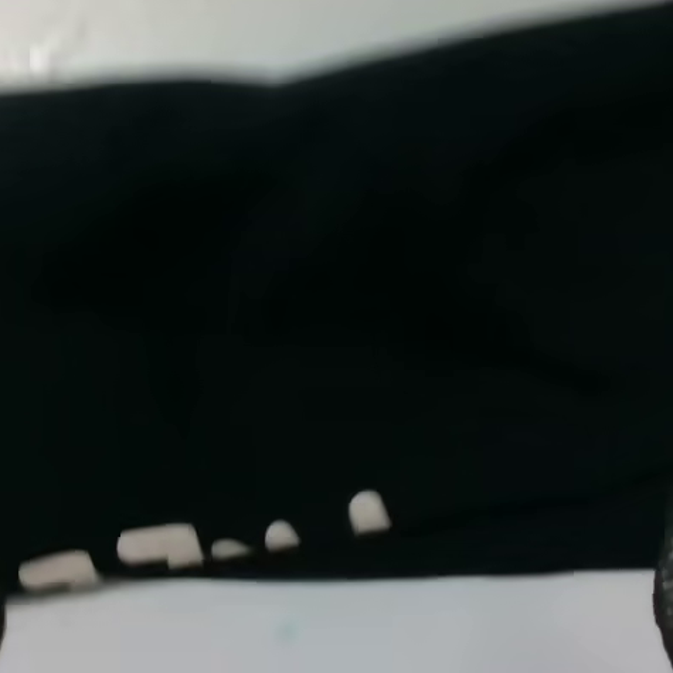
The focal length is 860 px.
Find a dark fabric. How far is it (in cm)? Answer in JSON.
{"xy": [441, 279], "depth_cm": 35.0}
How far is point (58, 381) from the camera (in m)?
0.350
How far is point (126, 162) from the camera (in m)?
0.343
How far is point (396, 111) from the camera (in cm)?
34.4
